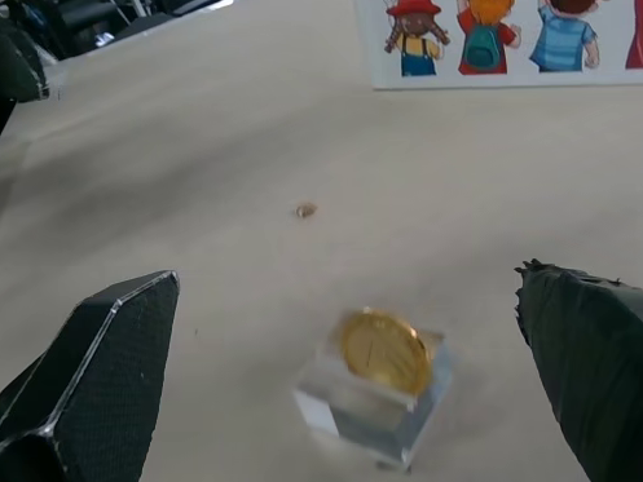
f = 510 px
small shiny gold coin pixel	(x=384, y=352)
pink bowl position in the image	Not in view.
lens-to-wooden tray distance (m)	Not in the image.
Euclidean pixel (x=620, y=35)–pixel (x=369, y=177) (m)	0.117
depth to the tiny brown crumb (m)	0.227
